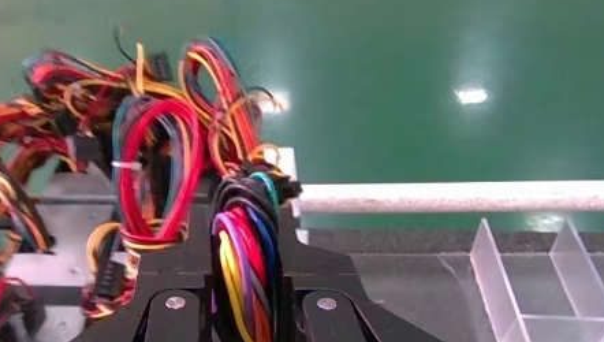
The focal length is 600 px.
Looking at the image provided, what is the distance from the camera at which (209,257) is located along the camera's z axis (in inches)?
5.05

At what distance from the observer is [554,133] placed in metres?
2.300

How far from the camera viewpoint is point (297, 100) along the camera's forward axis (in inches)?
96.37

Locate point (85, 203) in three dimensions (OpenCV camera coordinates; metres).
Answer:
(-0.161, 0.023, 0.423)

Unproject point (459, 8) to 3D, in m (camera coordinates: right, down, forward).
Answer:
(0.701, -0.736, 2.958)

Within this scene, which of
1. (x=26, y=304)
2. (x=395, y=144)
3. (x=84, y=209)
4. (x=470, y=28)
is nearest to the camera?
(x=26, y=304)

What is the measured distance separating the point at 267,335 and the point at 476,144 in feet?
7.268

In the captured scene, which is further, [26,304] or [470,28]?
[470,28]

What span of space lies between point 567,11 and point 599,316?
2721 mm

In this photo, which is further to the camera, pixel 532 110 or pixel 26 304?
pixel 532 110

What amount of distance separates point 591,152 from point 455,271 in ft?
6.123

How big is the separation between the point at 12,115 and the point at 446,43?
99.91 inches

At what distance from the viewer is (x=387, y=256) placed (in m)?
0.573

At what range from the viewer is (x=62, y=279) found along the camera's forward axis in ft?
1.161

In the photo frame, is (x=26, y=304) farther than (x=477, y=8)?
No

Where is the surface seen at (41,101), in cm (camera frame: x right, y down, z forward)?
(-17.7, -4.8, 38.7)

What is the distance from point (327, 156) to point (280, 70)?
0.574 meters

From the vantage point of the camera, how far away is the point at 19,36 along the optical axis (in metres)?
2.728

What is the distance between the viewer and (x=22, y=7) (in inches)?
115.76

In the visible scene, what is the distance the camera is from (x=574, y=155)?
2.217m

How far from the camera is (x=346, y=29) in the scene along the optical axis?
2.846 metres

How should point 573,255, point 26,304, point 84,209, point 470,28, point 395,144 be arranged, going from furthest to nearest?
point 470,28 → point 395,144 → point 573,255 → point 84,209 → point 26,304

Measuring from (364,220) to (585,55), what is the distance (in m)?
2.369
